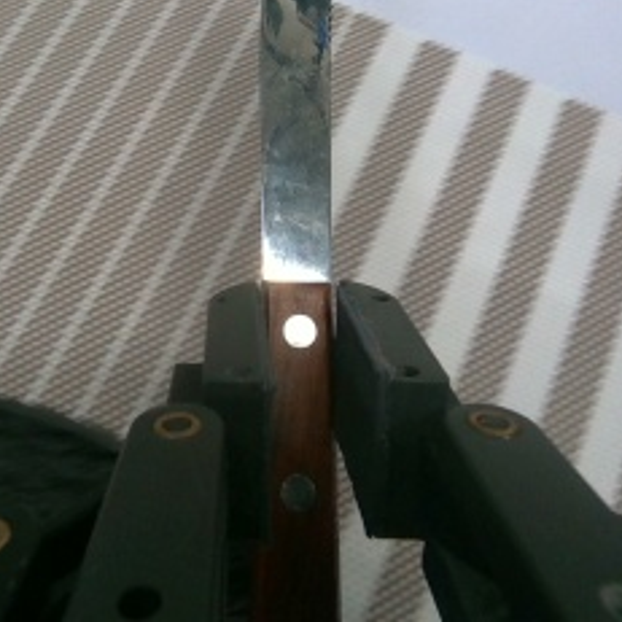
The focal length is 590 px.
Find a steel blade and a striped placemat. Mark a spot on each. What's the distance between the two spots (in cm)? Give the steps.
Steel blade: pixel (294, 138), depth ≈ 9.7 cm
Striped placemat: pixel (12, 205), depth ≈ 15.7 cm
Gap in the image plane ≈ 7.1 cm
Depth gap = 15.7 - 9.7 = 6.0 cm
Distance = sqrt(gap in the image plane^2 + depth gap^2) = sqrt(7.1^2 + 6.0^2) = 9.3 cm
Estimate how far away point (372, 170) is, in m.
0.162
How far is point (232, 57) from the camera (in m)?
0.172
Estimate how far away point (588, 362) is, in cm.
14.8
